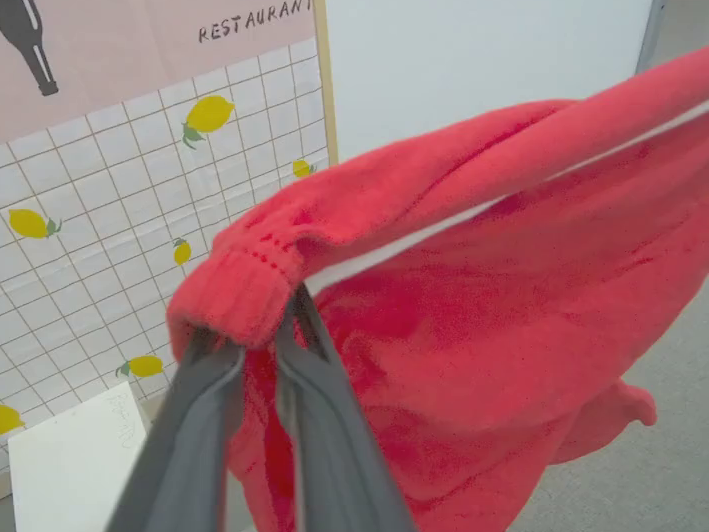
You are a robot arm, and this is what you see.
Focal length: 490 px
What's the camera's distance to the white sheet at 70,504? Roughly is fine. Answer: 649 mm
I'm trying to figure out if the spot at 421,9 or the spot at 48,2 is closer to the camera. Which? Answer: the spot at 48,2
Between the spot at 43,200 and the spot at 431,100, how much farther out is the latter? Roughly is fine. Answer: 606 mm
